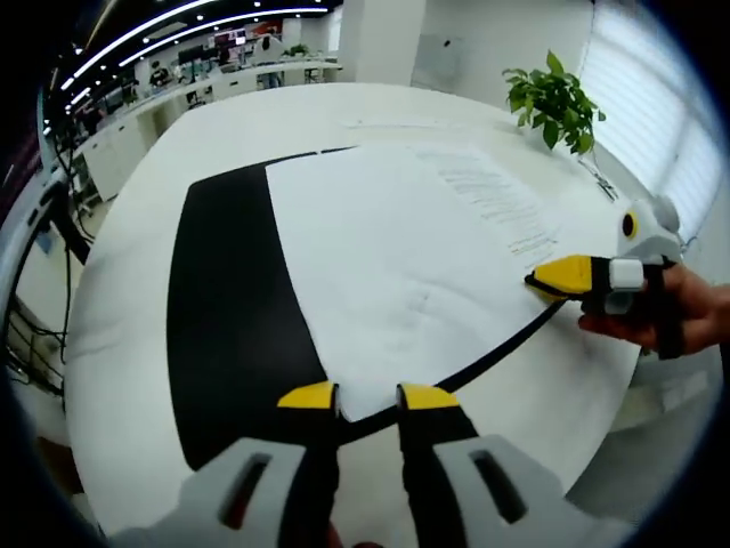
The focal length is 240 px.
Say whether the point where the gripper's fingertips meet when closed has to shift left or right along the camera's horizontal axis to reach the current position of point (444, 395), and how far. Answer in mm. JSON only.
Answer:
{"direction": "right", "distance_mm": 29}

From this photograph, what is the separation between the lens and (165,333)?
132mm

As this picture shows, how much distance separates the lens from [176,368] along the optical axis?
0.12m

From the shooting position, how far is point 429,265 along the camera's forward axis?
0.19 m

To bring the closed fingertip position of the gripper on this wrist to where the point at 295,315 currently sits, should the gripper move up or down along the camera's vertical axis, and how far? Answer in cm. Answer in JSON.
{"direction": "up", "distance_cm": 3.0}

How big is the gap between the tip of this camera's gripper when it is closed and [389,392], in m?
0.02

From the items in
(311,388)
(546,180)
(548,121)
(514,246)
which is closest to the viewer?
(311,388)

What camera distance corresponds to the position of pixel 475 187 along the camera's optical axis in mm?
275

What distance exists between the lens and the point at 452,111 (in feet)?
2.00

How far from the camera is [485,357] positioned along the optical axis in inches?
5.97

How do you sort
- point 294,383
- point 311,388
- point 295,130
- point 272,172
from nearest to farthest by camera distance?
1. point 311,388
2. point 294,383
3. point 272,172
4. point 295,130

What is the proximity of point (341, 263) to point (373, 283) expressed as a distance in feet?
0.10

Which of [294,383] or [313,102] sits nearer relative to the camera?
[294,383]

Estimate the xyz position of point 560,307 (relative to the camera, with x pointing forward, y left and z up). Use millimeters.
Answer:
(186, -197, -34)

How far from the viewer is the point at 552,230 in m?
0.25

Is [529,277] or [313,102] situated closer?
[529,277]

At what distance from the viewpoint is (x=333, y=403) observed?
0.09 meters

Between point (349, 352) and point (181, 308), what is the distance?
0.14 m

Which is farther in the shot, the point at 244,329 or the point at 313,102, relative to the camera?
the point at 313,102

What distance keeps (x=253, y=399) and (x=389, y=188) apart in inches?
9.14

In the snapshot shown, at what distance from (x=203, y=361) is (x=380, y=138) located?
0.39m

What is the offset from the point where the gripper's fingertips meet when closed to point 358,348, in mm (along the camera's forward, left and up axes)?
(31, 9, 12)

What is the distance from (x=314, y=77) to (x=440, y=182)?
537.4cm

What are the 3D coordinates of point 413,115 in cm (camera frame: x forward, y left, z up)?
(48.1, -10.9, 38.1)

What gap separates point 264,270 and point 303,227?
0.177 feet

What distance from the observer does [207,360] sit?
128 millimetres

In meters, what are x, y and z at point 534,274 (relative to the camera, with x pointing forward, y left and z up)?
(0.168, -0.140, 0.000)
